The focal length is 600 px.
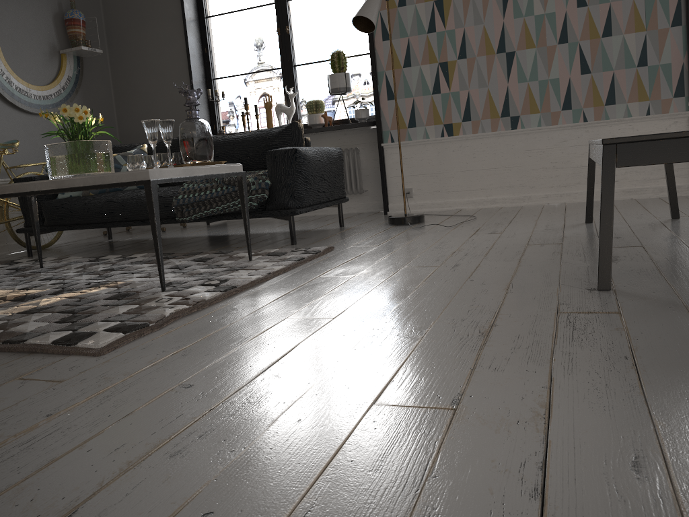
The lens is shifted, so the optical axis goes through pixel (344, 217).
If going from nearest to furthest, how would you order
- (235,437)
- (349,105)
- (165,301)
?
(235,437) → (165,301) → (349,105)

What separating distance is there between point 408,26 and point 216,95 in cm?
195

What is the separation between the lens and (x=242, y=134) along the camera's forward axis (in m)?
4.32

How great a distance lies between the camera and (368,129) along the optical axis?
17.6 feet

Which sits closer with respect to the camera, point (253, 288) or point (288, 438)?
point (288, 438)

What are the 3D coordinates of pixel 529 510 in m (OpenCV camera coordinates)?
(0.23, 0.37, 0.75)

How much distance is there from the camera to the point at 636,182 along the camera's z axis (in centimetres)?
438

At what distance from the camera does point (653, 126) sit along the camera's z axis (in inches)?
169

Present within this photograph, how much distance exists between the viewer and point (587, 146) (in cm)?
447

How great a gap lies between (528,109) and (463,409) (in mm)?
3910

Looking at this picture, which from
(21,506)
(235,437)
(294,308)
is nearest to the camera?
(21,506)

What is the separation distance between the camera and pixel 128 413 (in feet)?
3.92

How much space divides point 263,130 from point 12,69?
7.60 feet

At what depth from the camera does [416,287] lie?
2.11 metres

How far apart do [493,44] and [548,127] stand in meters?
0.77

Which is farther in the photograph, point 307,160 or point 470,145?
point 470,145

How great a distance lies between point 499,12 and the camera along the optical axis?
15.0 feet

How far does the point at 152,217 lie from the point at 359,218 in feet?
8.93

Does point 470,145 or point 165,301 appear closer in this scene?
point 165,301

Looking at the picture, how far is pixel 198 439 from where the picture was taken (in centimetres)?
105

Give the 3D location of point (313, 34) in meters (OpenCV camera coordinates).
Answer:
(-1.95, -11.63, 37.83)

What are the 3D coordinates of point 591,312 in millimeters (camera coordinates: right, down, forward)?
(663, 252, 1595)

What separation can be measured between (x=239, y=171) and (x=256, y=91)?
38.1 metres
